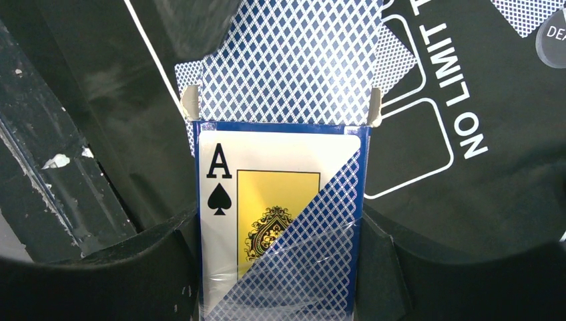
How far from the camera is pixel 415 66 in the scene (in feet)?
0.85

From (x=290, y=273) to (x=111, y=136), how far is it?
248 millimetres

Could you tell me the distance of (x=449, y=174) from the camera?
0.910 feet

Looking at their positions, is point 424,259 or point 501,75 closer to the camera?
point 424,259

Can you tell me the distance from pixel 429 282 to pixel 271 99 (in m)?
0.07

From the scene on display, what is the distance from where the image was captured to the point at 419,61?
0.26m

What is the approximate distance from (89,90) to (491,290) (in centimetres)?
32.7

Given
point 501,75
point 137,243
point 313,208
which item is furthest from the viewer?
point 501,75

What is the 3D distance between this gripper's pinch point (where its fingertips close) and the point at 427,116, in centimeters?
19.1

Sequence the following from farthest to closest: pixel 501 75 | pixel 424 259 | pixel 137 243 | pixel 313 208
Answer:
pixel 501 75, pixel 313 208, pixel 137 243, pixel 424 259

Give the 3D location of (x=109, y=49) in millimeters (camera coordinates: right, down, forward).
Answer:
(-161, -106, 265)

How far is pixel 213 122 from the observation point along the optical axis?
10.6 cm

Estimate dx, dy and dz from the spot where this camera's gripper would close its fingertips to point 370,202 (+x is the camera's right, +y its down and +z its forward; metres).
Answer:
(0.087, 0.020, 0.136)

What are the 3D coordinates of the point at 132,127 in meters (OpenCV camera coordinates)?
(-0.146, -0.035, 0.278)

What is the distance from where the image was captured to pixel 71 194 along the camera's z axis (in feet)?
0.97

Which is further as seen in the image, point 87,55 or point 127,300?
point 87,55

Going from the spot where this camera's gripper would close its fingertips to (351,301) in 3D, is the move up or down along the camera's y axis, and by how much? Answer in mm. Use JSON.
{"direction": "down", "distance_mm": 36}

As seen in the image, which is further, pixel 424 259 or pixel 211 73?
pixel 211 73

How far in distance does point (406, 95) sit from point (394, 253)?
0.712ft

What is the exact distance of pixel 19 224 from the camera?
0.30 metres

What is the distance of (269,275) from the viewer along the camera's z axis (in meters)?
0.12

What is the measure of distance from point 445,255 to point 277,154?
0.202 feet

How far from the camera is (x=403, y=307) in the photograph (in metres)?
0.08

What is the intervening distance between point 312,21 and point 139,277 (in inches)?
3.78

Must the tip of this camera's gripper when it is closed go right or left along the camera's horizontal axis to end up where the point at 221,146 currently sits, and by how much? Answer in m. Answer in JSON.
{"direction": "left", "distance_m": 0.021}

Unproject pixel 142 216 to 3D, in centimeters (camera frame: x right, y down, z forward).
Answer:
(-14.5, 5.4, 29.6)

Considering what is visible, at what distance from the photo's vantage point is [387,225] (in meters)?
0.10
